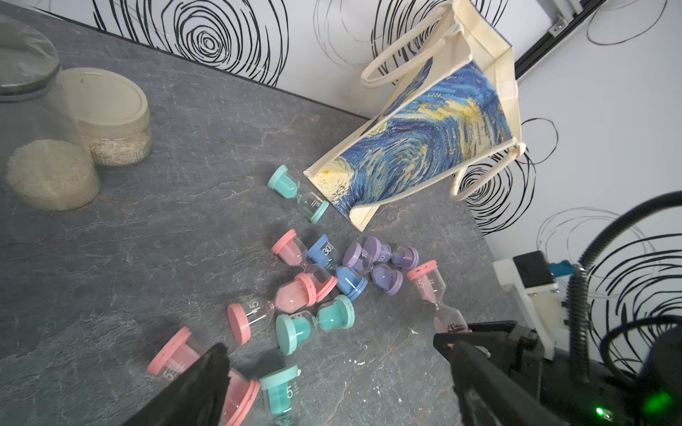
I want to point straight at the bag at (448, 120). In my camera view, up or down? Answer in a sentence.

In image space, the end effector points at the bag at (448, 120) after moving up.

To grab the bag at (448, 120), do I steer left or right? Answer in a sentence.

To line up with the bag at (448, 120), the gripper must shift right.

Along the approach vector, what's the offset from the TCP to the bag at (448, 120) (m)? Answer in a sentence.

The forward offset of the bag at (448, 120) from the gripper's fingertips along the gripper's pointing direction is 0.294 m.

